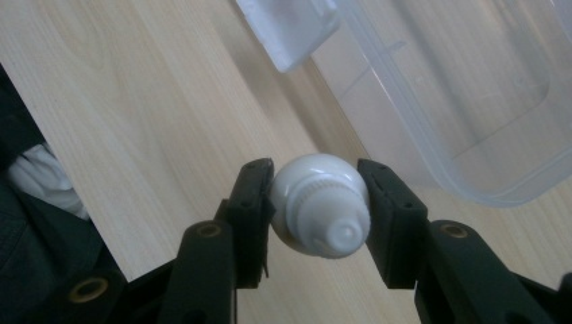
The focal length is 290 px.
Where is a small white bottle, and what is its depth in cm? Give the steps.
Position in the image: (319, 192)
Endpoints: (274, 205), (367, 205)
Apparent span = 367 - 274 = 93 px
Actual span ≈ 2.6 cm
Distance = focal length × actual span / apparent span = 290 × 2.6 / 93 = 8.1 cm
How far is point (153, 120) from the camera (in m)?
0.23
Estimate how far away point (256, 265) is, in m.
0.07
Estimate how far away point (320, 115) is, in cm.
24.0
